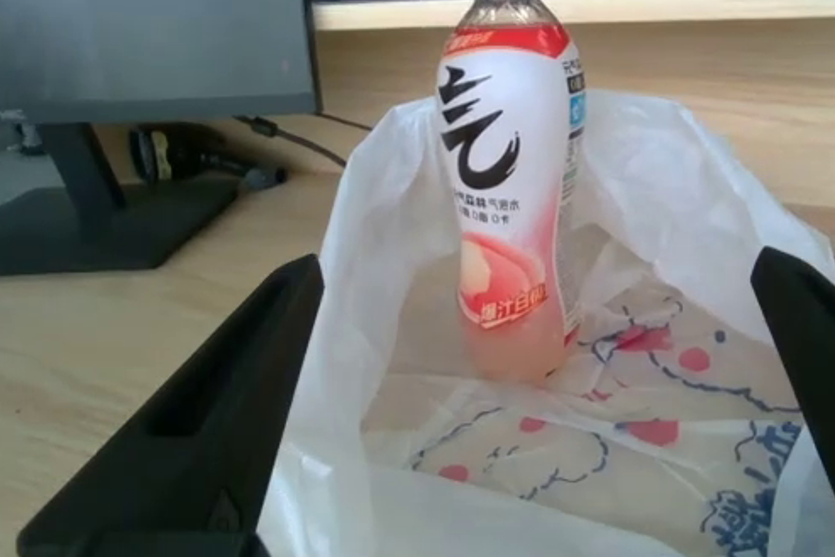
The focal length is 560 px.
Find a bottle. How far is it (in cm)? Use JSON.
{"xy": [512, 82], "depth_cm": 22.2}
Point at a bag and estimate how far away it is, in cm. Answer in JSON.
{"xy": [447, 471], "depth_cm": 25.3}
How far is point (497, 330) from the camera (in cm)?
28.6
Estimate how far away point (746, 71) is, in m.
0.45
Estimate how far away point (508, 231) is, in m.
0.26
